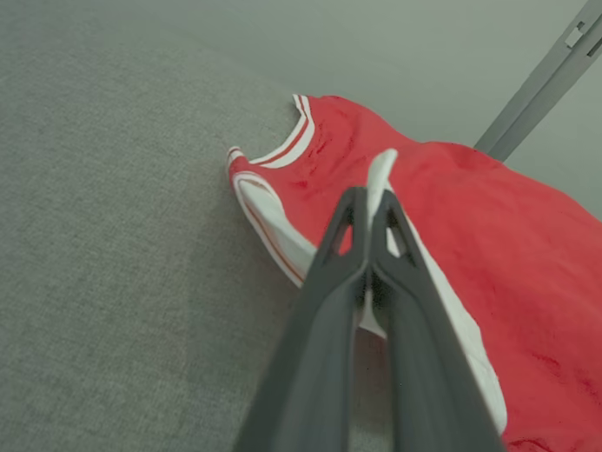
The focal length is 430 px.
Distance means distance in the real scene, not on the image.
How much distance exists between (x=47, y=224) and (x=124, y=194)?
0.112 feet

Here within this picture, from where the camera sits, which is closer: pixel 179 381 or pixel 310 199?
pixel 179 381

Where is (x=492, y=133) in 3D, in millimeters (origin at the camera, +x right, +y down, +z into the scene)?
(292, -140, 616)

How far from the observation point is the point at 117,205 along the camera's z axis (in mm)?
206

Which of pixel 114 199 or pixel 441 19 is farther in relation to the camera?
pixel 441 19

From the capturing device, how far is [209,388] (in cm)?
17.0

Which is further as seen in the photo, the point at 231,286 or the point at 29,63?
the point at 29,63

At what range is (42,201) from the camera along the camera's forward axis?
0.20 meters

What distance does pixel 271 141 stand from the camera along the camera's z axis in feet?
0.90

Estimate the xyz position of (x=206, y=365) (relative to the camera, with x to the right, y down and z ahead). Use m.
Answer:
(-0.036, 0.053, 0.175)

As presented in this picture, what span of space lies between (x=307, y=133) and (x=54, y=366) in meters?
0.19

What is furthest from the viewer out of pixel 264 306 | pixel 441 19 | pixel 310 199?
pixel 441 19

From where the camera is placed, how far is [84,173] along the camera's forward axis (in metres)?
0.21

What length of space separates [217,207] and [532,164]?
585mm

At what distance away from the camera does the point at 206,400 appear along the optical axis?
16.7 cm

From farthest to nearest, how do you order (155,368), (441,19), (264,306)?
(441,19) → (264,306) → (155,368)

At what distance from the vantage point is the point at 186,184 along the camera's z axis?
227 mm

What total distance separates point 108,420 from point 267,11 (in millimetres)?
508

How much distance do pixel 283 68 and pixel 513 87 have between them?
1.073 ft

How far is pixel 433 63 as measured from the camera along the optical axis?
55.3cm

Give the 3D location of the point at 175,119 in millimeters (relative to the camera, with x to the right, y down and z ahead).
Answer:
(-73, -63, 258)

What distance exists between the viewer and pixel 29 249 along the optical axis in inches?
7.12

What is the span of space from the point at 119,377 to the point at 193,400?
0.088ft
